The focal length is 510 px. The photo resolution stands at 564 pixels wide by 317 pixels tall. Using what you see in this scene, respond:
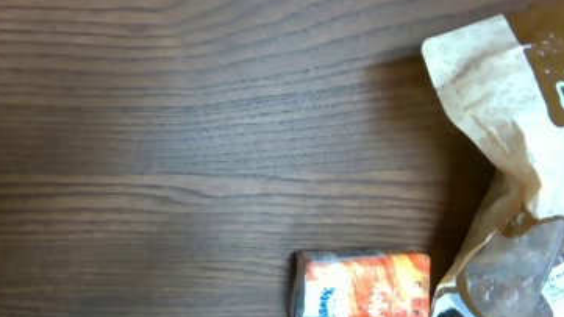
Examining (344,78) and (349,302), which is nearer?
(349,302)

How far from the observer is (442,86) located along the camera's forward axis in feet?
0.920

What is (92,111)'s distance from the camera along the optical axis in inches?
11.20

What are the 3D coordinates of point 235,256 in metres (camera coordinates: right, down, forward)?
(-0.029, 0.060, 0.305)

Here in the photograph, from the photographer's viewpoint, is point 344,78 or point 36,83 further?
point 344,78

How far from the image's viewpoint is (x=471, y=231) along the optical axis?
0.326m

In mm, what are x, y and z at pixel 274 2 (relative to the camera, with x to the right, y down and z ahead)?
(-6, -94, 312)

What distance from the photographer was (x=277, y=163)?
312 mm

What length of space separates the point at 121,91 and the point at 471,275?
9.03 inches

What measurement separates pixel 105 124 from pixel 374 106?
164 mm

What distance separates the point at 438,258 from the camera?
338mm

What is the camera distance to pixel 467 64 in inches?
11.00

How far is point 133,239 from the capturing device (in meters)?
0.290

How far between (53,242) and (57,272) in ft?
0.058

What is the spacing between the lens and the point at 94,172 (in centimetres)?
28.5

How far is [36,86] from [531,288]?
0.306m

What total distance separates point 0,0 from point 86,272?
0.538 feet

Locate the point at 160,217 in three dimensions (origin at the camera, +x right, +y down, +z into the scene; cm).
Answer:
(-7.3, 3.5, 29.4)

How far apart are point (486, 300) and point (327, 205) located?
10.6 cm

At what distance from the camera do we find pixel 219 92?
30.3 centimetres

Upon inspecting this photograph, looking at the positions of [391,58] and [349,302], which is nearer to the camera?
[349,302]
